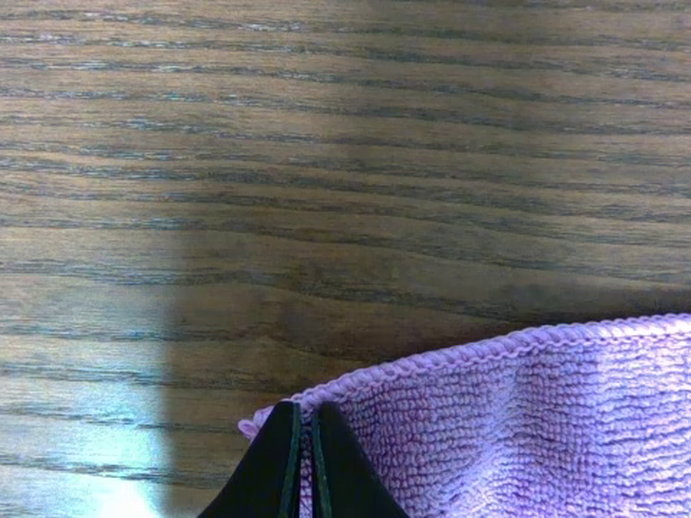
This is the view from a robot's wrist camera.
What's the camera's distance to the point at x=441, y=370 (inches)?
Roughly 4 inches from the viewpoint.
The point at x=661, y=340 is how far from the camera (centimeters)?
Around 10 centimeters.
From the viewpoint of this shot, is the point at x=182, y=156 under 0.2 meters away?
Yes.
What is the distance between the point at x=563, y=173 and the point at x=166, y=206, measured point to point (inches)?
Around 3 inches.
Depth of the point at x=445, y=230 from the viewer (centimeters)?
It's about 10 centimeters away.
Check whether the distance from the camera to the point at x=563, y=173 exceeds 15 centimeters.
No.
